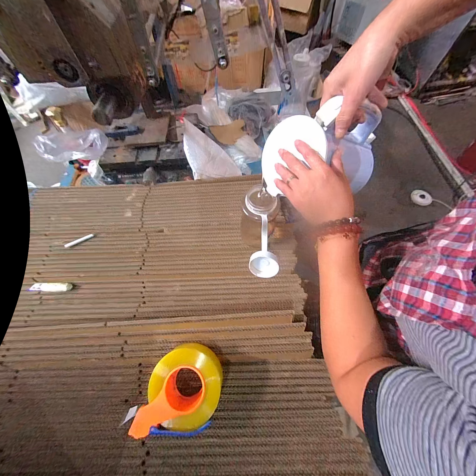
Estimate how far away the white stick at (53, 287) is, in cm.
57.1
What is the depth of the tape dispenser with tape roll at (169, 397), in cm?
41.4
